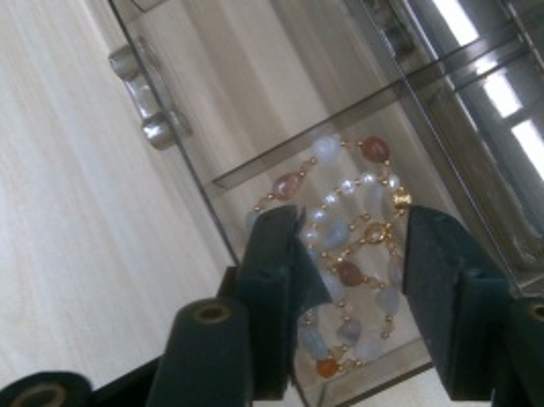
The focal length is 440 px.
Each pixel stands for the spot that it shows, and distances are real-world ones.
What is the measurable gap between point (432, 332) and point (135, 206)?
13.3 cm

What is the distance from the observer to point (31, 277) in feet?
0.598

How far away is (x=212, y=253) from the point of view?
0.582ft

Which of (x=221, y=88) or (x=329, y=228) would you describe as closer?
(x=329, y=228)

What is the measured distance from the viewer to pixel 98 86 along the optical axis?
189 millimetres

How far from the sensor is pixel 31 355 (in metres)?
0.179

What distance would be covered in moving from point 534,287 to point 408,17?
12.1 centimetres

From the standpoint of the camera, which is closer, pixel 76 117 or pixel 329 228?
pixel 329 228

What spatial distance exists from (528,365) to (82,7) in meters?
0.207

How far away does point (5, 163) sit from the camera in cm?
18.9

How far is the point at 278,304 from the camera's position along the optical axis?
0.076 metres

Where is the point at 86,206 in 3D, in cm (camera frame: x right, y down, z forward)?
(-7.4, 0.1, 18.4)

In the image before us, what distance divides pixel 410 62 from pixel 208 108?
85 mm

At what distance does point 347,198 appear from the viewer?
14.0 centimetres

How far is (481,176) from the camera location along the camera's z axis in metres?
0.171

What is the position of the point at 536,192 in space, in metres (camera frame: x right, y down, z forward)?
(0.107, -0.005, 0.169)

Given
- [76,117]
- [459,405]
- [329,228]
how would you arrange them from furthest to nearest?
[76,117] → [459,405] → [329,228]

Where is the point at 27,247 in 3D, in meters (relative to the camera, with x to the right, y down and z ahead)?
(-0.097, 0.018, 0.184)

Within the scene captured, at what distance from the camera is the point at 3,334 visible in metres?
0.181

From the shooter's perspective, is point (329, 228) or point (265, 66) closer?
point (329, 228)

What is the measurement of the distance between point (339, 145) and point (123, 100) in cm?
9.7

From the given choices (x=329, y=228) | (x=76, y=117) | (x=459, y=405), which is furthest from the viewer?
(x=76, y=117)

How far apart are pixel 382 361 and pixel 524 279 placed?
7.8 centimetres
